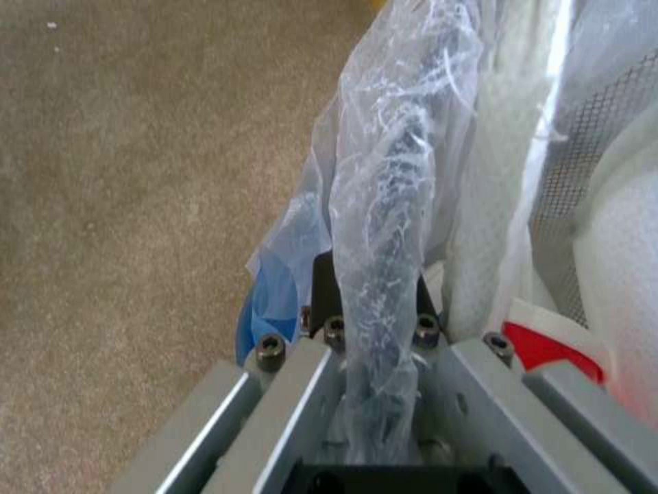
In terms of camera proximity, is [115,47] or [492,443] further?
[115,47]

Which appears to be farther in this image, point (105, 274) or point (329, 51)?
point (329, 51)

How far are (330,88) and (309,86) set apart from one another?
0.105 ft

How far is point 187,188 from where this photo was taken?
43.2cm

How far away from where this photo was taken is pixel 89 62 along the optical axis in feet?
1.550

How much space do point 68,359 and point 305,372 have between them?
15.32 inches

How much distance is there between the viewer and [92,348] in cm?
36.1

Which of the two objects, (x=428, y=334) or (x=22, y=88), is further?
(x=22, y=88)

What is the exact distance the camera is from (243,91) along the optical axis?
492mm

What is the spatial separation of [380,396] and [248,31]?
540mm

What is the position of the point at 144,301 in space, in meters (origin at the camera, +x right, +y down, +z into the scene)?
(-0.210, 0.046, 0.382)

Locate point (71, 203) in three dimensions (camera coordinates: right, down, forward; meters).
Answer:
(-0.314, -0.041, 0.407)

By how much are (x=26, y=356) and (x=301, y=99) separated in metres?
0.406

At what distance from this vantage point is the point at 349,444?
9.8cm

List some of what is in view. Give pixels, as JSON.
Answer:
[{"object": "crinkly plastic bag", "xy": [384, 171]}]

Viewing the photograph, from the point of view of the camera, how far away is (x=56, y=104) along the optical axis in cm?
44.6

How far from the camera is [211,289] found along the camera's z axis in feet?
1.299

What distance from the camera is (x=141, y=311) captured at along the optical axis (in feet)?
1.241
